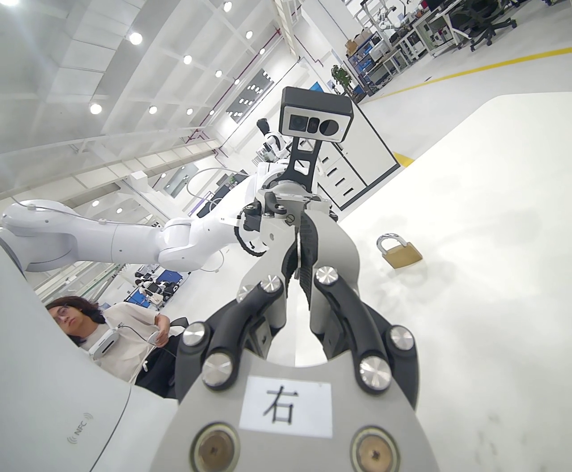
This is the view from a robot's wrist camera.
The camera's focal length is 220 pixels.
The brass padlock seen at (400, 253) and the thin silver key seen at (298, 249) differ in depth, and the closer of them is the thin silver key.
The range from the camera to point (310, 271) is 0.103 m.
In the real scene, the brass padlock seen at (400, 253) and the thin silver key seen at (298, 249) are separated by 0.248 m, point to point.
Measured from the camera, the closer of point (277, 415) and point (315, 106) is point (277, 415).
The range from the camera to point (269, 46) is 5.377 m.
